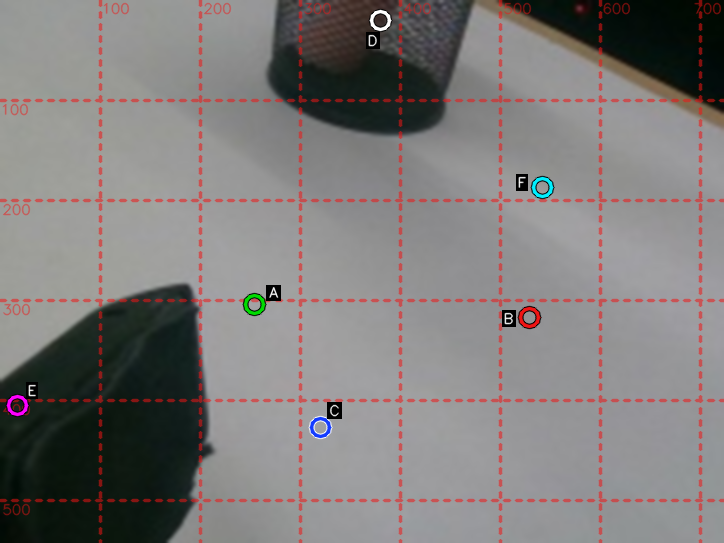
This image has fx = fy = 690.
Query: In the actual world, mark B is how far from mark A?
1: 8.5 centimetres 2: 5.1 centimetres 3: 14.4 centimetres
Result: 1: 8.5 centimetres
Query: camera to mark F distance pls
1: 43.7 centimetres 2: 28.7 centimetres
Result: 2: 28.7 centimetres
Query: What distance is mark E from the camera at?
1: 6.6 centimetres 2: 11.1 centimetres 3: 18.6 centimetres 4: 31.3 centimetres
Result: 1: 6.6 centimetres
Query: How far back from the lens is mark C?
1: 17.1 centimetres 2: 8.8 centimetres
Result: 1: 17.1 centimetres
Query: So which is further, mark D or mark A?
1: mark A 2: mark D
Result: 2: mark D
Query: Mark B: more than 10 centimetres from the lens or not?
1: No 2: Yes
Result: 2: Yes
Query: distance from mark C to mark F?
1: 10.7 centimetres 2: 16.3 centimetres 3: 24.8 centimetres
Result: 2: 16.3 centimetres
